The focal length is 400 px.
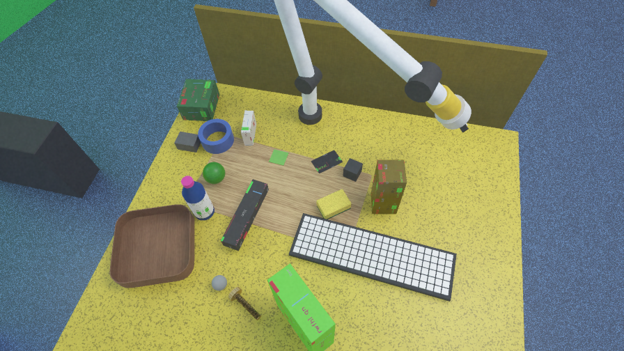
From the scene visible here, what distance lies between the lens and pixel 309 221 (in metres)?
1.15

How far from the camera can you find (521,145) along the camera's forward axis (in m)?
2.41

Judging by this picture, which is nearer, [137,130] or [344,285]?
[344,285]

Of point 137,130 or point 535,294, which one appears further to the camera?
point 137,130

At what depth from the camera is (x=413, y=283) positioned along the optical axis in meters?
1.04

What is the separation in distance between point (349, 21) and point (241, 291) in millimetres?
712

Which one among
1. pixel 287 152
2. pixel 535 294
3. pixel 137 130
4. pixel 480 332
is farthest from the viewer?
pixel 137 130

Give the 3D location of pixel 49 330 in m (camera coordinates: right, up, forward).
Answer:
(-1.252, -0.740, 1.929)

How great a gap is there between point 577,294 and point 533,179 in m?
0.65

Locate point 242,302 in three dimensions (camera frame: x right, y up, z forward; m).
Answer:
(-0.178, -0.323, 1.025)

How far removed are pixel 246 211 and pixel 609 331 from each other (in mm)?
1810

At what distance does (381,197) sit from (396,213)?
110mm

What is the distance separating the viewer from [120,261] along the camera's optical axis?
3.655ft

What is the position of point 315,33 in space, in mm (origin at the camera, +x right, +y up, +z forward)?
(10, 476, 1349)

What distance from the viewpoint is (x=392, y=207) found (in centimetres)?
113.1

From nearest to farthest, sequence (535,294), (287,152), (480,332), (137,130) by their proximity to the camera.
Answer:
1. (480,332)
2. (287,152)
3. (535,294)
4. (137,130)

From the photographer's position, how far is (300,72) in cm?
117.7

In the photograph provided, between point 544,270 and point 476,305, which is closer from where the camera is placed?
point 476,305

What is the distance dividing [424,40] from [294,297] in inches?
35.31

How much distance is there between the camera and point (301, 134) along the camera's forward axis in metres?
1.33

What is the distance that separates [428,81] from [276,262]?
0.61 m

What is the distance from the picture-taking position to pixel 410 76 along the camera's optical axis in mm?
868

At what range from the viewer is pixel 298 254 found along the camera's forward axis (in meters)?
1.09
